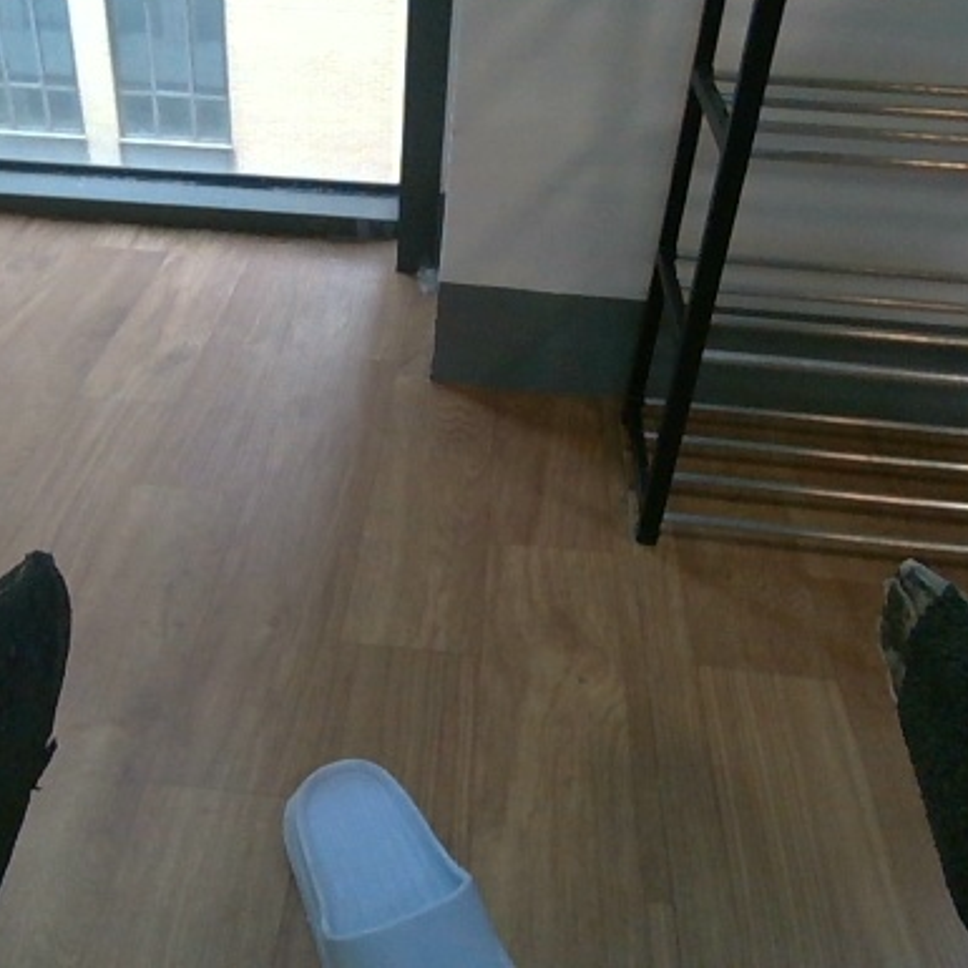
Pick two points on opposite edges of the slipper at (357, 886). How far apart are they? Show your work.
Actual span ≈ 8.8 cm
Edges: (305, 904), (448, 856)
Span in the image = √((448 - 305)² + (904 - 856)²) = 151 px
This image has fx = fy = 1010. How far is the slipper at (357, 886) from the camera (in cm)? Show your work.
Depth = focal length · actual span / span in the image = 1010 · 8.8 / 151 = 58.9 cm
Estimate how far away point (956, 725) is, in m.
0.085
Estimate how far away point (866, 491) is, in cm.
92.0
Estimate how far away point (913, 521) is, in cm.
88.2
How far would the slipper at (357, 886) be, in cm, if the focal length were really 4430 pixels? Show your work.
Depth = focal length · actual span / span in the image = 4430 · 8.8 / 151 = 258.2 cm
